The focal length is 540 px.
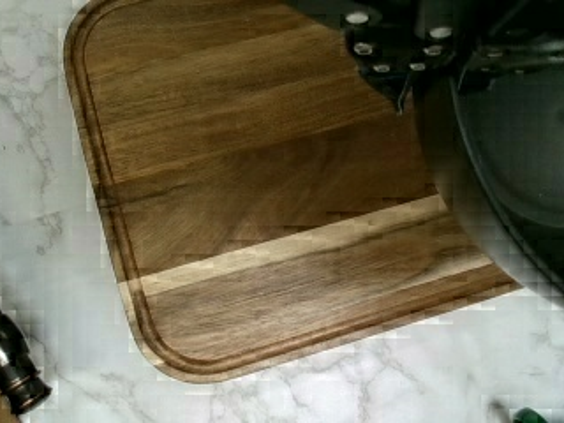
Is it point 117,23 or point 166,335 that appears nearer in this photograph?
point 166,335

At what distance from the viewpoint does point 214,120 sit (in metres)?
0.426

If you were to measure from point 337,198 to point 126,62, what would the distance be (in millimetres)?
194

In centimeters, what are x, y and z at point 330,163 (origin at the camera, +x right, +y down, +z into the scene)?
(3.8, -3.8, 42.7)

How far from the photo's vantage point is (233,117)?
428mm

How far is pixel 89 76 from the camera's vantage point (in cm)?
42.4

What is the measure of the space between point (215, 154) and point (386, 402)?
232 millimetres

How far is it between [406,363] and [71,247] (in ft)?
0.886

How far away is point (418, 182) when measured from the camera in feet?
1.401

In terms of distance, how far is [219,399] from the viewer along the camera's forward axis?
16.10 inches

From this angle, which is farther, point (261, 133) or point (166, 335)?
point (261, 133)

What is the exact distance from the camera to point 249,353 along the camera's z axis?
399 mm

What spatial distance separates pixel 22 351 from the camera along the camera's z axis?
33.9cm

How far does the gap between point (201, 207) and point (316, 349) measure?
0.137 metres

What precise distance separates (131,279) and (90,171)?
0.085m

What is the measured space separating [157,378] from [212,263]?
0.093m

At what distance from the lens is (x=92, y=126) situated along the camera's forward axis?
1.375ft

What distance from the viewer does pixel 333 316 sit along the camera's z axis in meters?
0.407

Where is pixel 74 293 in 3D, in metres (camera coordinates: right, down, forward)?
(-0.153, 0.061, 0.415)

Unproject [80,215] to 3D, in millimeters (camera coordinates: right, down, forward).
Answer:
(-153, 3, 423)
